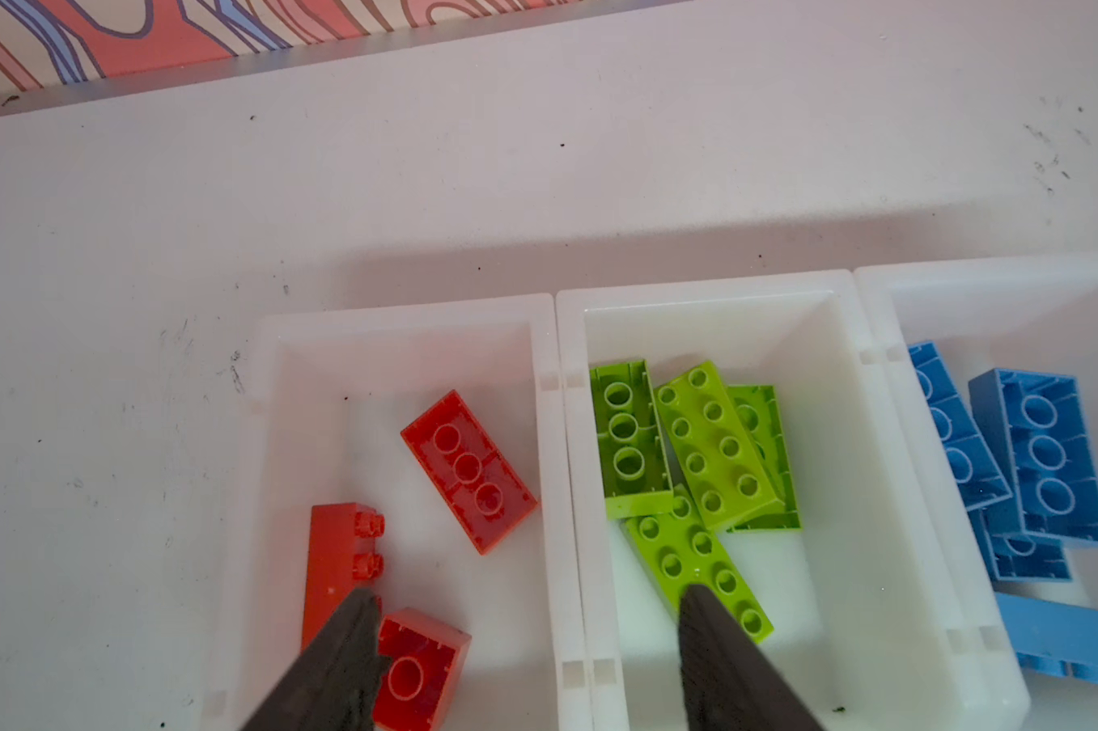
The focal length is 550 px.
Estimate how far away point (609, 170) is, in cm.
34.1
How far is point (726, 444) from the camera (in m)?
0.234
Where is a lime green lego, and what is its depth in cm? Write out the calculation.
Pixel: (682, 554)
Edge pixels: (664, 597), (728, 556)
Size in pixels = √((728 − 664)² + (597 − 556)²) = 76 px
True size ≈ 3.2 cm
Distance from the camera = focal length × true size / size in pixels = 550 × 3.2 / 76 = 23.2 cm
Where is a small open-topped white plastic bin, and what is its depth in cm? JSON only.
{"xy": [348, 372], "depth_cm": 25.1}
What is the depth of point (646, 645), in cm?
23.7
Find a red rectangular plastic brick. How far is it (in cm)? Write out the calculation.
Pixel: (488, 496)
Edge pixels: (424, 413), (510, 530)
Size in pixels = √((510 − 424)² + (530 − 413)²) = 145 px
True size ≈ 6.3 cm
Distance from the camera = focal length × true size / size in pixels = 550 × 6.3 / 145 = 23.9 cm
